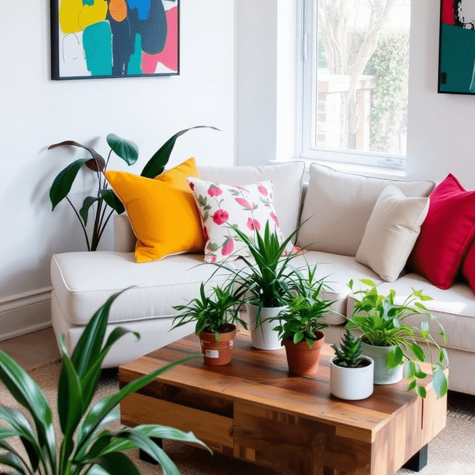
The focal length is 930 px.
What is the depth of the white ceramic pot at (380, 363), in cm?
285.0
